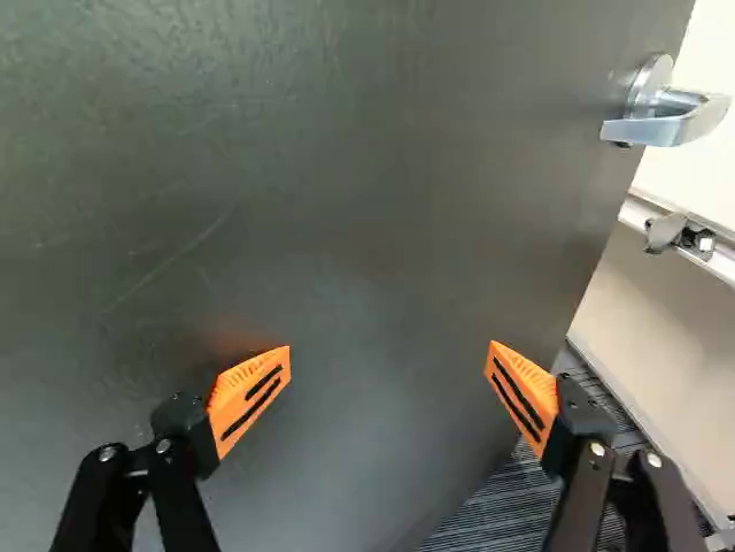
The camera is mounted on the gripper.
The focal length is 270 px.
The ajar door seen at (x=311, y=185) has a depth from the camera of 139 millimeters.
From the lens, the spot at pixel (x=358, y=253) is about 175 millimeters away.
Relative to the camera, the spot at pixel (x=484, y=184) sits at a depth of 209 millimeters.
From the lens, the spot at pixel (x=571, y=121) is about 234 millimeters away.
